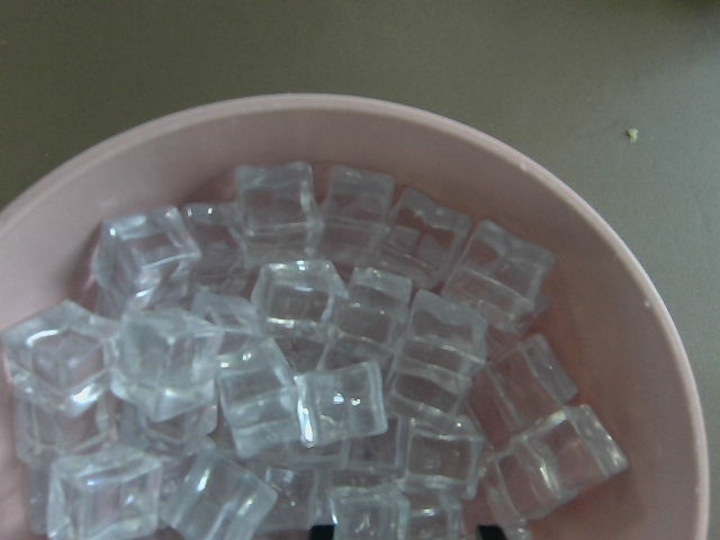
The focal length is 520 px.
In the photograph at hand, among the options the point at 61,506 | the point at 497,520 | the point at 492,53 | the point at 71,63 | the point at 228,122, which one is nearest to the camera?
the point at 228,122

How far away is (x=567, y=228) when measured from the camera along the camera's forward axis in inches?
5.41

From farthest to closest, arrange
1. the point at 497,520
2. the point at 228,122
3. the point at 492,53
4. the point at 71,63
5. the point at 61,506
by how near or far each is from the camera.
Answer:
the point at 492,53 > the point at 71,63 > the point at 497,520 > the point at 61,506 > the point at 228,122

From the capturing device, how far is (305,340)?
0.163 m

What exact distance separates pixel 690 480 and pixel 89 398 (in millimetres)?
162

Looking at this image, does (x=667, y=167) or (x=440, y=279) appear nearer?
(x=440, y=279)

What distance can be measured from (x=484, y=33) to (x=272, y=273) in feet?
0.495

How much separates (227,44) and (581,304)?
0.170 m

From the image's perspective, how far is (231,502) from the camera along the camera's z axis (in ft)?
0.518

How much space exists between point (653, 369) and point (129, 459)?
5.81 inches

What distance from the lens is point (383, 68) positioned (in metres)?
0.223

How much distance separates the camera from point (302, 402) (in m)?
0.158

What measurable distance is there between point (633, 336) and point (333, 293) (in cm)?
8.6

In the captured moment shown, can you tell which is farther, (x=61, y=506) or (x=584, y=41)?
(x=584, y=41)

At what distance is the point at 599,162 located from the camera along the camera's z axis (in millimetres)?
237

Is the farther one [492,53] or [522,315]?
[492,53]

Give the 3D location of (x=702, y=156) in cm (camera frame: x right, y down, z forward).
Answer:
(16.0, -5.2, 24.3)

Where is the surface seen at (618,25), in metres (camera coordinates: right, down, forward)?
(0.118, -0.111, 0.237)

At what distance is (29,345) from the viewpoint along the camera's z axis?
0.137m

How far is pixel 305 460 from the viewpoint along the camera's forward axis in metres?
0.164

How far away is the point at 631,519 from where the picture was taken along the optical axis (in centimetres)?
15.4

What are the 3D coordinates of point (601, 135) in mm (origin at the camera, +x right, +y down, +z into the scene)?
(109, -60, 237)

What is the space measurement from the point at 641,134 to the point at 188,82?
0.202 m
